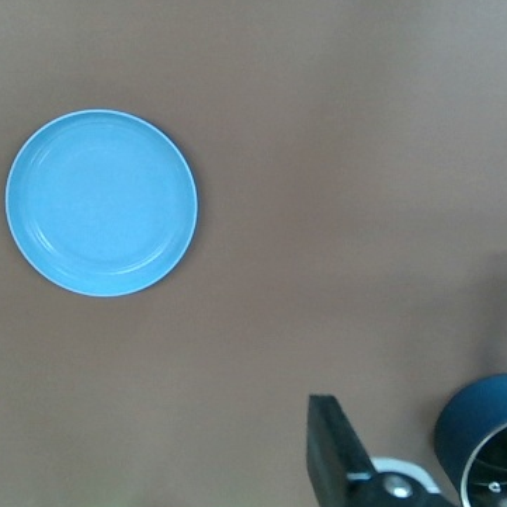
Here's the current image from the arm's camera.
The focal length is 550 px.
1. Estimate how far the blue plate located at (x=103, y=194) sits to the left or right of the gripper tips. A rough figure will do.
left: 8 cm
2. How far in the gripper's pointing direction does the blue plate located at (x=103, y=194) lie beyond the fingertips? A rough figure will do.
43 cm
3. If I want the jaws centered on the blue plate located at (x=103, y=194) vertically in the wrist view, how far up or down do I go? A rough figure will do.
up: 3 cm
